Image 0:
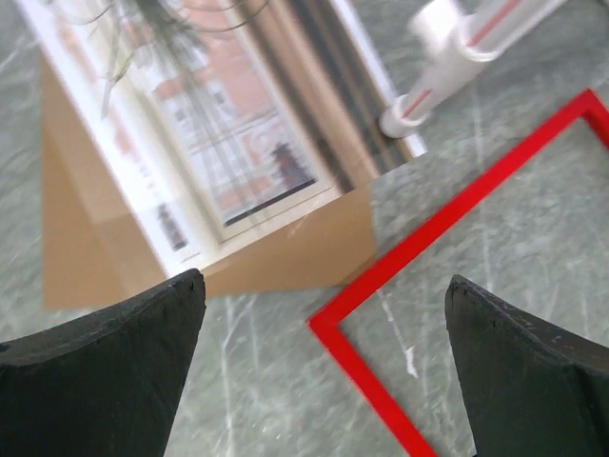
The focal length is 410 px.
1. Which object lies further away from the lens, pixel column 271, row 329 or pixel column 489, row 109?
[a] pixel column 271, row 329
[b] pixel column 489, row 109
[b]
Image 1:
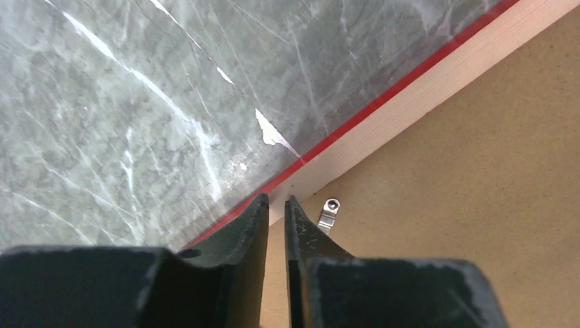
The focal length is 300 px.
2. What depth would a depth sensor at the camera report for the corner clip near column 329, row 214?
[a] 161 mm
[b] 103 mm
[a]
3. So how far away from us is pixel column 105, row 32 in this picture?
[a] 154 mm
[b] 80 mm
[a]
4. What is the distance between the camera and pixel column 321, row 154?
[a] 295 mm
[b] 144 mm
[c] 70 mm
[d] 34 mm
[b]
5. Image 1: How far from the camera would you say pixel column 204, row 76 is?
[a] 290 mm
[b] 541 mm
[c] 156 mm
[c]
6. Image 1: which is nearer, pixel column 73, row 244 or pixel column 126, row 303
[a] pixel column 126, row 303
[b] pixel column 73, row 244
[a]
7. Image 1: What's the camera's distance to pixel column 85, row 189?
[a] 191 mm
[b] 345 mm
[a]
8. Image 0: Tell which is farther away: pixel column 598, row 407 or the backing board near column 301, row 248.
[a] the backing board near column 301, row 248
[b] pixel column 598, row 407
[a]
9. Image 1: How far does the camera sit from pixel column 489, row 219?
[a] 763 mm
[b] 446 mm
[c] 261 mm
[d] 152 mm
[d]
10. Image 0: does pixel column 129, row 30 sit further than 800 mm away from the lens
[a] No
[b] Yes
[a]
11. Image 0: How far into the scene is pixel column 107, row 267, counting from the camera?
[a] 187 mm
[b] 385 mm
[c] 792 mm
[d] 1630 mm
[b]
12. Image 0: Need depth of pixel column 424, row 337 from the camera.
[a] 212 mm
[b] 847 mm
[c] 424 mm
[c]
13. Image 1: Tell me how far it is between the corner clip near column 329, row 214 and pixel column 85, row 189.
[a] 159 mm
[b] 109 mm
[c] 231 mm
[a]
